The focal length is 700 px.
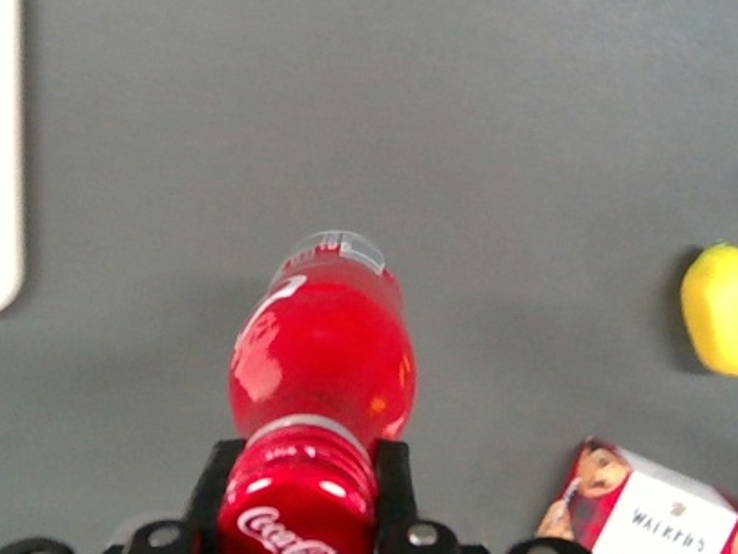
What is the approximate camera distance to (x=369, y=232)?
467 millimetres

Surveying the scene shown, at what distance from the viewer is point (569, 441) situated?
494mm

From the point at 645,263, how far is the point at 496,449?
162 millimetres

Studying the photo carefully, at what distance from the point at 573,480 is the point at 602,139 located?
0.752 ft

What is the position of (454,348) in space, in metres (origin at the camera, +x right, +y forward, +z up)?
(0.058, 0.481, -0.048)

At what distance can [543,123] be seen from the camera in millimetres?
455

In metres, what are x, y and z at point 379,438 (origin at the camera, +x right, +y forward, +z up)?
(0.002, 0.153, -0.034)

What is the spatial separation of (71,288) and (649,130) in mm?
399

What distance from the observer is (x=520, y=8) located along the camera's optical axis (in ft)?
1.45

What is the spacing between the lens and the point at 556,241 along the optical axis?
46.8 centimetres

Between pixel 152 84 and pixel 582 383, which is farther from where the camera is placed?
pixel 582 383

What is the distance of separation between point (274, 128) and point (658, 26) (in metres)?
0.26

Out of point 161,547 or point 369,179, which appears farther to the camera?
point 369,179

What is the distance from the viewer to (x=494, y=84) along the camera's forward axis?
450mm

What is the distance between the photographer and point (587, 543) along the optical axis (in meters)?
0.47

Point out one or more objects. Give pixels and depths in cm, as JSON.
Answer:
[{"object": "coke bottle", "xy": [319, 356], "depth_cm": 16.9}, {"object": "red box", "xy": [702, 540], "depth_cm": 46.6}]

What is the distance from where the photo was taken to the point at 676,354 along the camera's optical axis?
483 millimetres

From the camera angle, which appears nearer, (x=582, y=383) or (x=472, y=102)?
(x=472, y=102)
